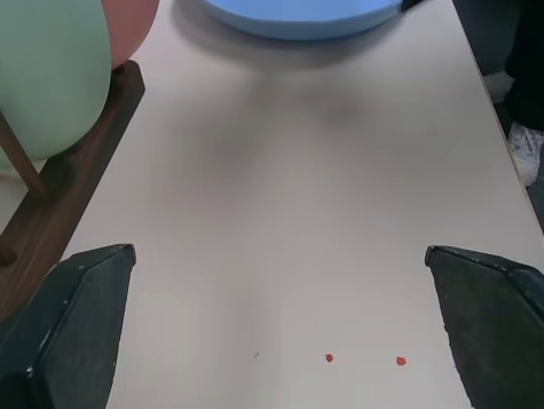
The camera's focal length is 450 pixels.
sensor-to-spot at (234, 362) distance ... 18.3 centimeters.
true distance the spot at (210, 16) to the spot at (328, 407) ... 29.1 centimeters.
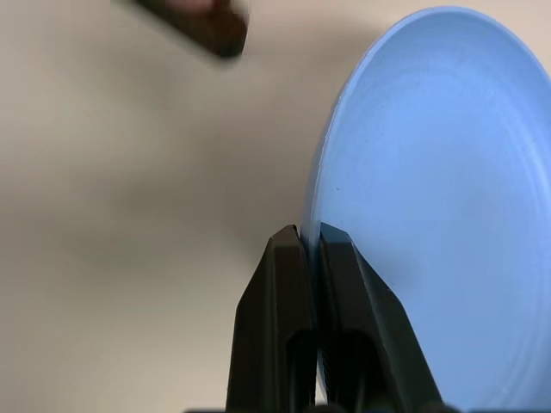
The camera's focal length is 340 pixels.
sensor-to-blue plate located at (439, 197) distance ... 14.8 centimeters.
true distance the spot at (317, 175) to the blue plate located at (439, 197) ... 9.0 centimeters.
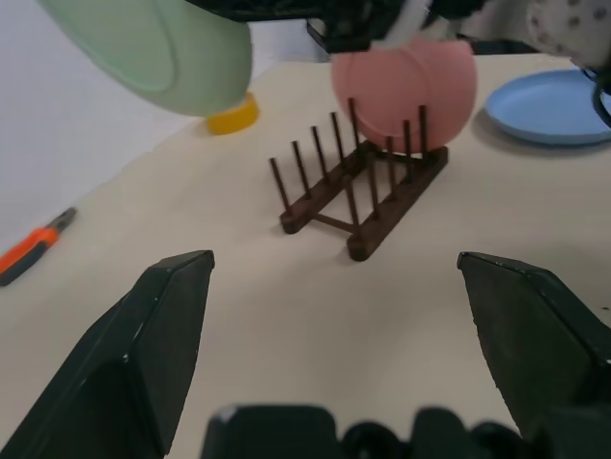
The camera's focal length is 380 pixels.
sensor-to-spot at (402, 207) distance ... 39.4 centimeters.
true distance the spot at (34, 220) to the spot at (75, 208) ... 6.7 centimeters.
